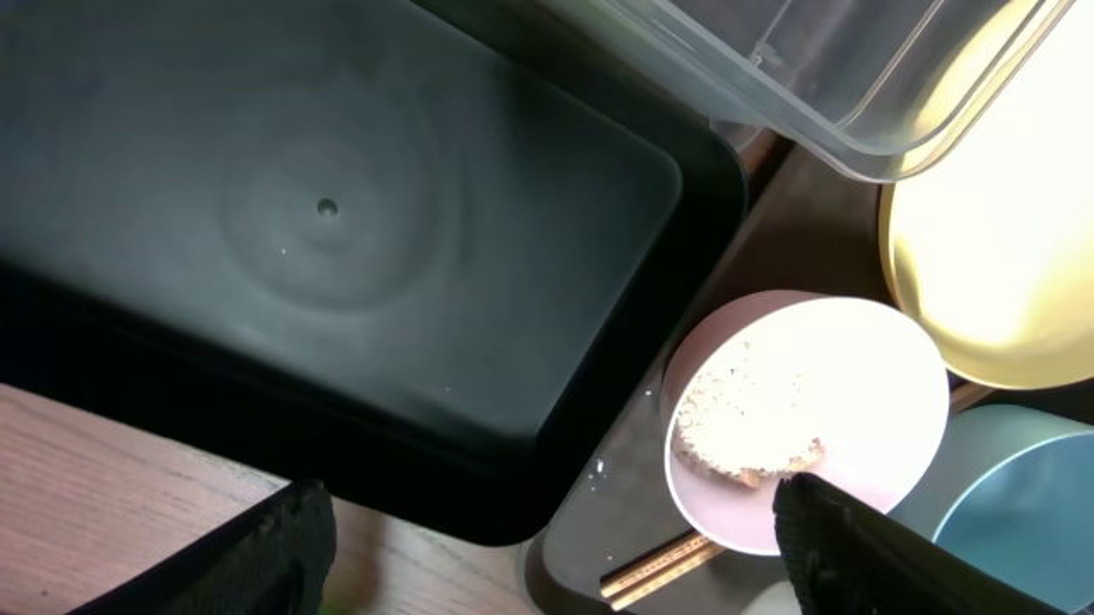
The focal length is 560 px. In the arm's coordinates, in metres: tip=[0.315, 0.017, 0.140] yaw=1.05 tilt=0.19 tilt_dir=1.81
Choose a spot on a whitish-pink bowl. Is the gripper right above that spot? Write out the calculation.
Whitish-pink bowl: pixel (872, 385)
Going straight down, the gripper lands at: (502, 274)
Offset right in the image ≈ 0.163 m
Offset up in the image ≈ -0.048 m
Image right, in the arm's axes = (cos(yaw), sin(yaw)) = (cos(1.05), sin(1.05)) = (0.498, 0.867)
Image up, in the arm's axes = (-sin(yaw), cos(yaw)) = (-0.867, 0.498)
Move = offset right × image right + offset up × image up = 0.163 × (0.498, 0.867) + (-0.048) × (-0.867, 0.498) = (0.123, 0.117) m
Target = tip + move = (0.315, 0.017) + (0.123, 0.117) = (0.438, 0.134) m
Distance to move = √(0.123² + 0.117²) = 0.170 m
Lined up (within 0.02 m)? 0.170 ≥ 0.02, so no
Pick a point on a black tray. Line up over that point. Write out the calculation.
Black tray: pixel (325, 257)
Going straight down, the gripper lands at: (502, 274)
Offset right in the image ≈ -0.071 m
Offset up in the image ≈ 0.009 m
Image right, in the arm's axes = (cos(yaw), sin(yaw)) = (cos(1.05), sin(1.05)) = (0.498, 0.867)
Image up, in the arm's axes = (-sin(yaw), cos(yaw)) = (-0.867, 0.498)
Move = offset right × image right + offset up × image up = -0.071 × (0.498, 0.867) + 0.009 × (-0.867, 0.498) = (-0.043, -0.057) m
Target = tip + move = (0.315, 0.017) + (-0.043, -0.057) = (0.272, -0.040) m
Distance to move = √((-0.043)² + (-0.057)²) = 0.071 m
Lined up to begin with (within 0.02 m)? 0.071 ≥ 0.02, so no
